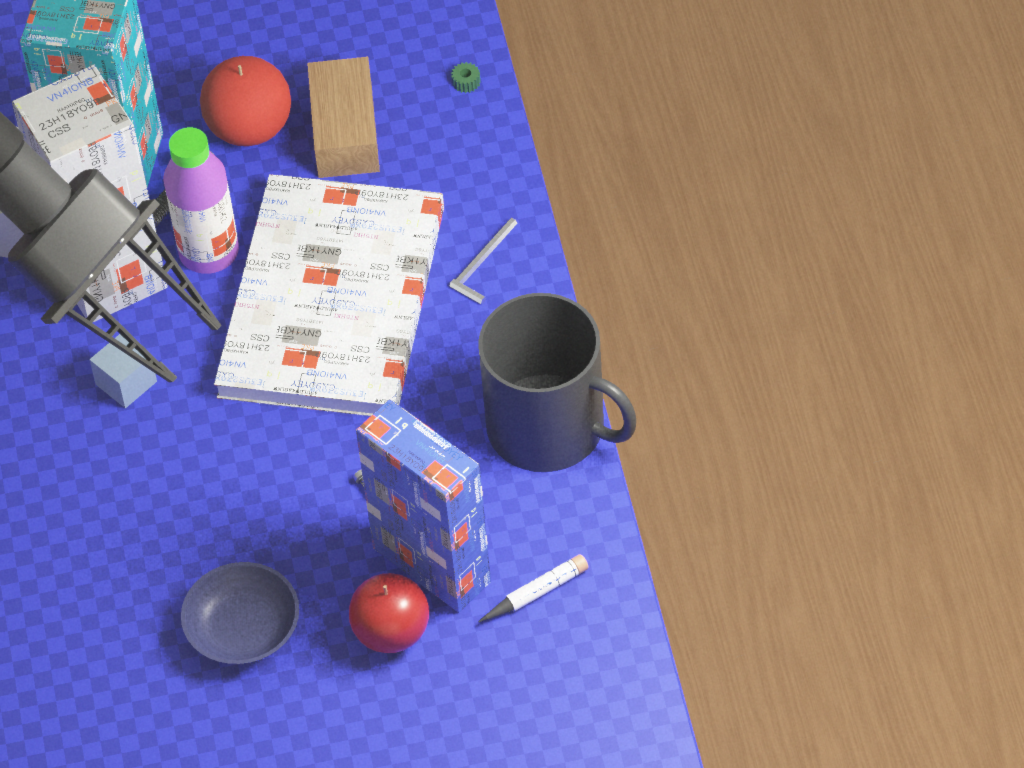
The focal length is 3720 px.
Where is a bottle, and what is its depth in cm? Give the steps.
Location: (199, 204)
Edge pixels: (169, 205), (229, 194)
Span in the image = √((229 − 169)² + (205 − 194)²) = 61 px
True span ≈ 4.8 cm
Depth = focal length × true span / span in the image = 3720 × 4.8 / 61 = 292.7 cm
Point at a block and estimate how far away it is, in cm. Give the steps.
Location: (343, 117)
Edge pixels: (337, 60), (348, 174)
Span in the image = √((348 − 337)² + (174 − 60)²) = 115 px
True span ≈ 9.9 cm
Depth = focal length × true span / span in the image = 3720 × 9.9 / 115 = 320.2 cm
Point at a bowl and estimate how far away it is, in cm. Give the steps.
Location: (240, 612)
Edge pixels: (181, 613), (298, 613)
Span in the image = 298 − 181 = 117 px
True span ≈ 8.8 cm
Depth = focal length × true span / span in the image = 3720 × 8.8 / 117 = 279.8 cm
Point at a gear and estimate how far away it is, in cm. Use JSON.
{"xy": [465, 77], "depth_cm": 309.6}
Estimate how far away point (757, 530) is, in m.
3.742
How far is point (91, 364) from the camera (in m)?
2.913
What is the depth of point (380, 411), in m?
2.711
